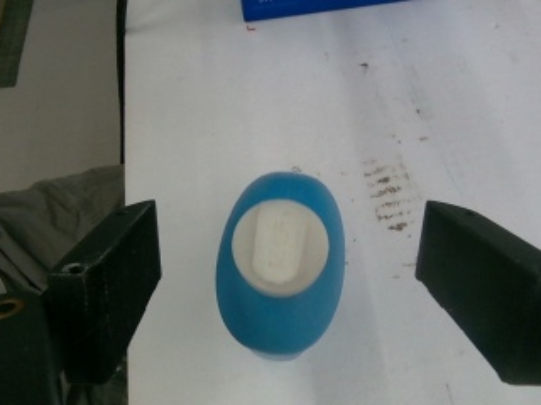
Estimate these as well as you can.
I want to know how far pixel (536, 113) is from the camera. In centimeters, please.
approximately 36cm

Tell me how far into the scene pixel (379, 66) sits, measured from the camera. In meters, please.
approximately 0.39m

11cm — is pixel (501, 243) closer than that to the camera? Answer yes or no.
yes

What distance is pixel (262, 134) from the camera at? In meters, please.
approximately 0.36m

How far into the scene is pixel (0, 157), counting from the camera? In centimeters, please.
approximately 113cm

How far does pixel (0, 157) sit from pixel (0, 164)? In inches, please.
approximately 1in

